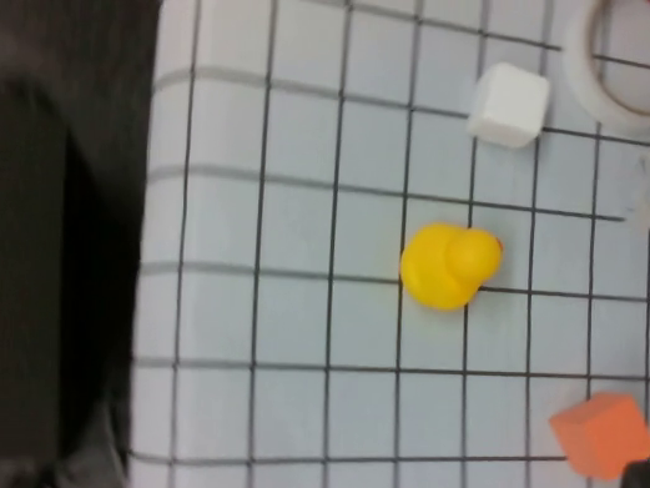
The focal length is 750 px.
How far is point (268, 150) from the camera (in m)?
0.462
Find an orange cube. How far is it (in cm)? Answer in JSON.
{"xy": [603, 433], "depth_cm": 47.7}
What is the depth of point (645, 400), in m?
0.537
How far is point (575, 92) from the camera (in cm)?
52.9
